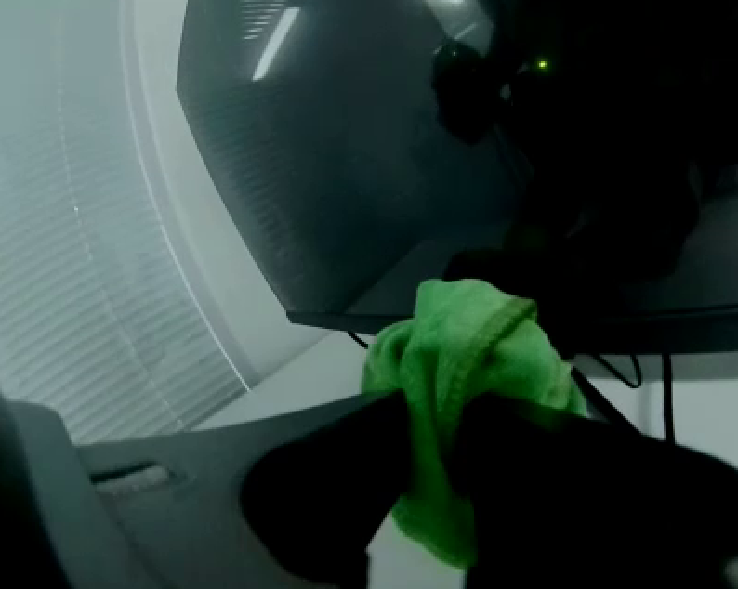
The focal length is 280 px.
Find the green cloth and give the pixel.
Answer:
[465,348]

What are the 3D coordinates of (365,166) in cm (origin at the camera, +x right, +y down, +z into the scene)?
(-0.4, -6.2, 13.0)

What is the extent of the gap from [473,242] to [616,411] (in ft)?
0.443

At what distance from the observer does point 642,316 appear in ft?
0.226

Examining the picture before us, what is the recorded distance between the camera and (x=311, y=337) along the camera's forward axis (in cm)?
64.6

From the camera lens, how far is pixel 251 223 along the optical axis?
30.5 cm

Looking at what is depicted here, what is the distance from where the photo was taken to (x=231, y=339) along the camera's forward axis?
1.846 feet

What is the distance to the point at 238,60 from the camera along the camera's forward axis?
162 mm

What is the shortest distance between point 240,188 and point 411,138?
0.775ft

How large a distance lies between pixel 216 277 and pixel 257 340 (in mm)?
148

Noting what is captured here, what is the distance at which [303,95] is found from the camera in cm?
13.3

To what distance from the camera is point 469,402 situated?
9.6 cm

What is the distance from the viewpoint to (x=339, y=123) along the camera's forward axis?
126 millimetres

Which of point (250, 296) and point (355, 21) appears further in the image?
point (250, 296)

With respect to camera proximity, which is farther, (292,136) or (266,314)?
(266,314)

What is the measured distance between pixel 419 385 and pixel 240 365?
55.8cm

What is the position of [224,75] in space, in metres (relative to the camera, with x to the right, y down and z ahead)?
(-0.131, -0.173, 0.189)

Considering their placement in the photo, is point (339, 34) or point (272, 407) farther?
point (272, 407)
